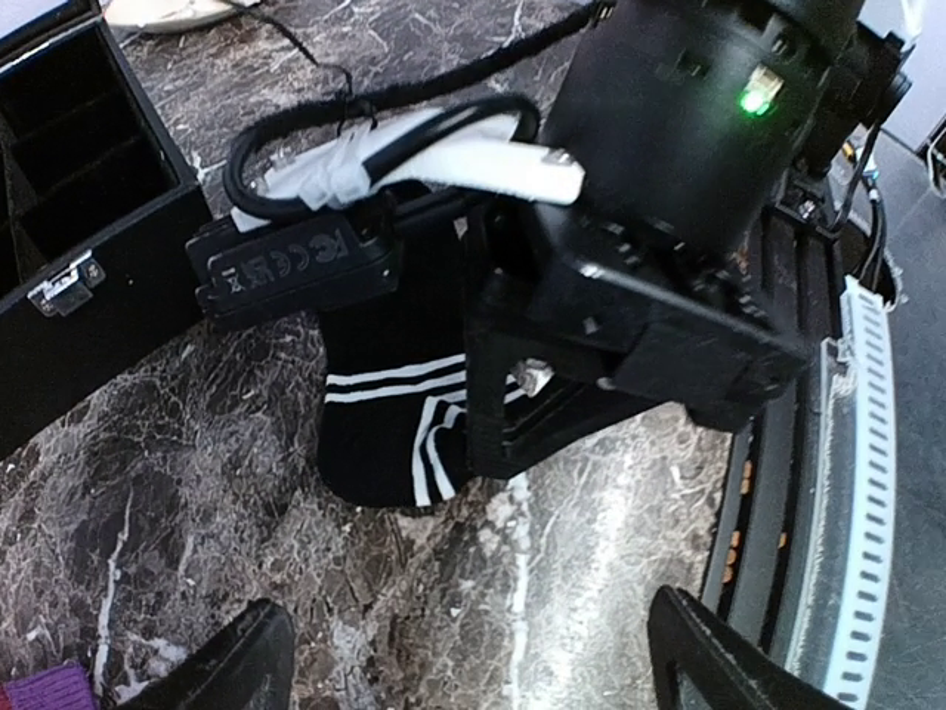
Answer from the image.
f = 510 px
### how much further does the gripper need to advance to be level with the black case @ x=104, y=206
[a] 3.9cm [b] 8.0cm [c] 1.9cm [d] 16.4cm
d

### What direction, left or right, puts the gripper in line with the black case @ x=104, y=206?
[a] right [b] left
b

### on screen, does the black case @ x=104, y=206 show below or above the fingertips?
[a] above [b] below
a

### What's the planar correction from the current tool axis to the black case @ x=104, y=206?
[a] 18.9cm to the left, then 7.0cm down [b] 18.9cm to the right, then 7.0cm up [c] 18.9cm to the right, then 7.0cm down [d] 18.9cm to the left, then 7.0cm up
d

